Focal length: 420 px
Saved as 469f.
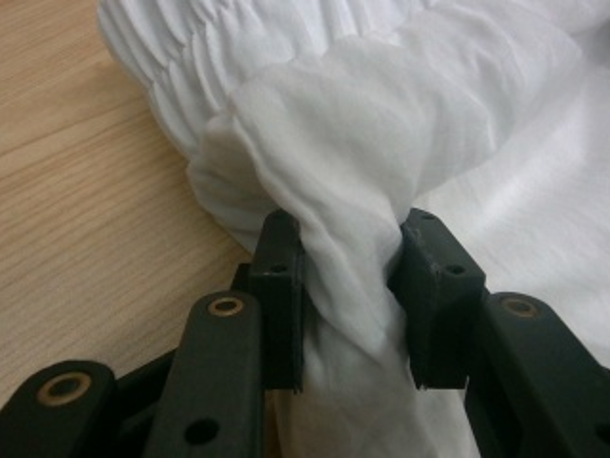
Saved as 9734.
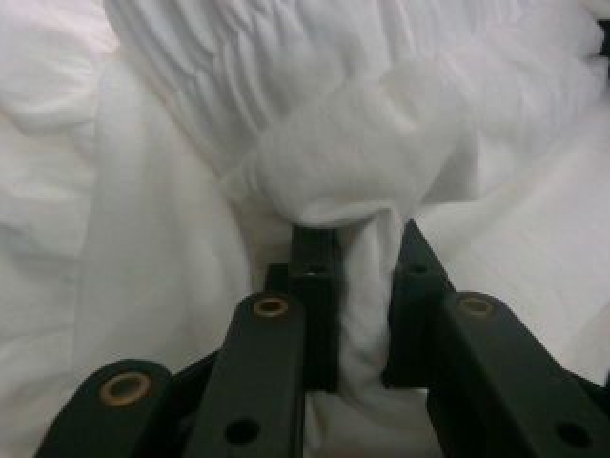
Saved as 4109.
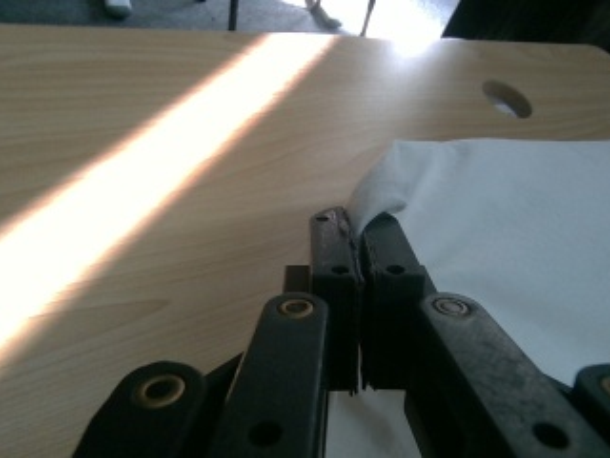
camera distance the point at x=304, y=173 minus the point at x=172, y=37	-4 cm.
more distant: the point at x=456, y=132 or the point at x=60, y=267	The point at x=456, y=132.
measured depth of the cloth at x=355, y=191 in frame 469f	9 cm.
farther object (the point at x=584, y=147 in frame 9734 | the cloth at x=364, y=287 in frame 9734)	The point at x=584, y=147 in frame 9734.
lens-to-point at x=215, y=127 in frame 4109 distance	24 cm.
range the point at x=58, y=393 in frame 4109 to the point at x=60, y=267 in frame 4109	5 cm.
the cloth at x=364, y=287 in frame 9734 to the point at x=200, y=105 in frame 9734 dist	6 cm.
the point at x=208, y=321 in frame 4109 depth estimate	18 cm.
